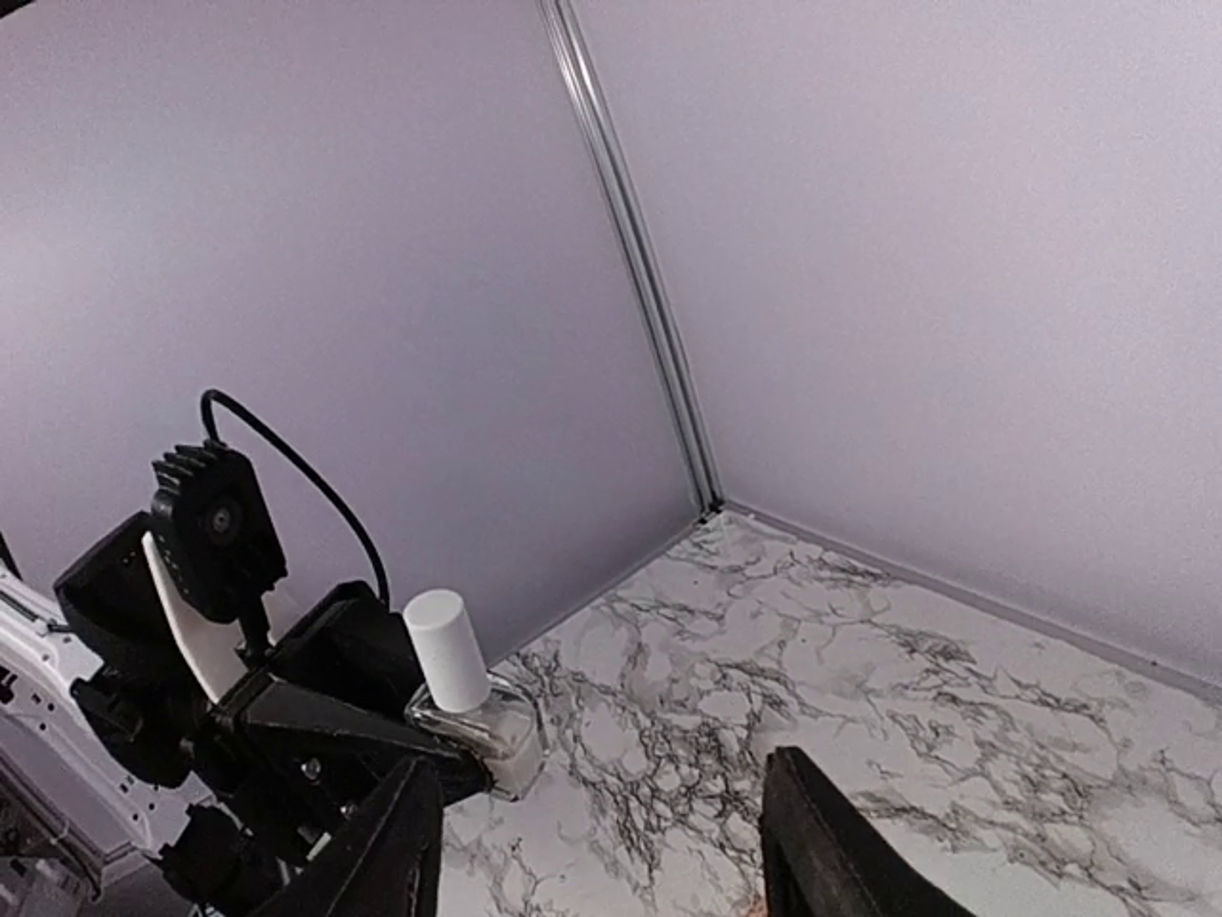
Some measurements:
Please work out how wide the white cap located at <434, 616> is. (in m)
0.015 m.
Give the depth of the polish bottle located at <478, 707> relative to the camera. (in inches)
6.5 in.
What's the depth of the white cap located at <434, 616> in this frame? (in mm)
154 mm.
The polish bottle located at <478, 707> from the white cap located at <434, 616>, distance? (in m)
0.031 m.
